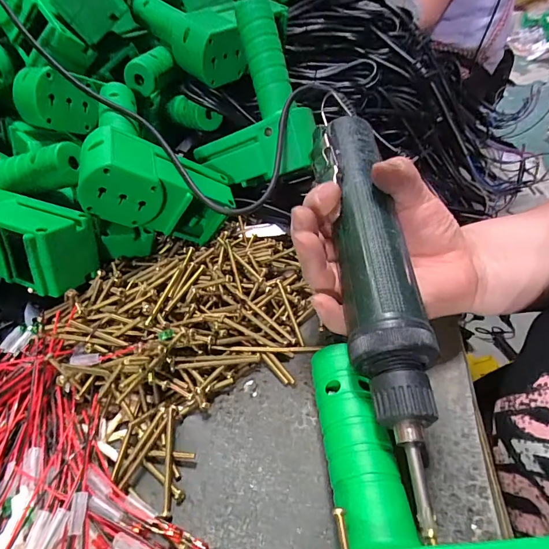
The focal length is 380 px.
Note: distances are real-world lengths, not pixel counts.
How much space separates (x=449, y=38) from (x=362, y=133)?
1074 mm

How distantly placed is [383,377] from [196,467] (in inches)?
4.79

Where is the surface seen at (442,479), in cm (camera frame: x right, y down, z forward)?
(9.2, 11.2, 21.0)

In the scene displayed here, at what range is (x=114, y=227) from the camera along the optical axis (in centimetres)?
29.8

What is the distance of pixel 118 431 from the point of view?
0.24m

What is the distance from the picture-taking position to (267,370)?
0.850 feet

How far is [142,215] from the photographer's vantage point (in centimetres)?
29.6

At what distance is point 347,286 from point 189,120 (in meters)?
0.28

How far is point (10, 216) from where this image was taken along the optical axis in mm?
262

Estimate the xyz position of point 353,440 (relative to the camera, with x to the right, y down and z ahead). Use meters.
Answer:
(0.037, 0.079, 0.181)

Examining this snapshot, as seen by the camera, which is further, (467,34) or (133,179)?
(467,34)

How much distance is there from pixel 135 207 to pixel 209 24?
0.21 meters

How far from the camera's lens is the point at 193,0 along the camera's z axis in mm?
404

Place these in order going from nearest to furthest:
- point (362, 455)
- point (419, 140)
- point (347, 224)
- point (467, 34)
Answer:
point (362, 455) → point (347, 224) → point (419, 140) → point (467, 34)

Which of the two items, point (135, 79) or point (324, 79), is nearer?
point (135, 79)

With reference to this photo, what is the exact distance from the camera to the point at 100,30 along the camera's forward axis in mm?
369

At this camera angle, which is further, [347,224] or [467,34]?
[467,34]

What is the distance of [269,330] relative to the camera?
0.27 meters

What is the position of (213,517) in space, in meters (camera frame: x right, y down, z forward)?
(-0.033, 0.129, 0.199)

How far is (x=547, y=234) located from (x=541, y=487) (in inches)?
6.82

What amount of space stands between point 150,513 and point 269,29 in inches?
14.71

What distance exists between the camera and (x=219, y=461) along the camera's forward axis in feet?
0.71

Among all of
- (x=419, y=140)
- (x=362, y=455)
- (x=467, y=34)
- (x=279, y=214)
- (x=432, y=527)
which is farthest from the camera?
(x=467, y=34)
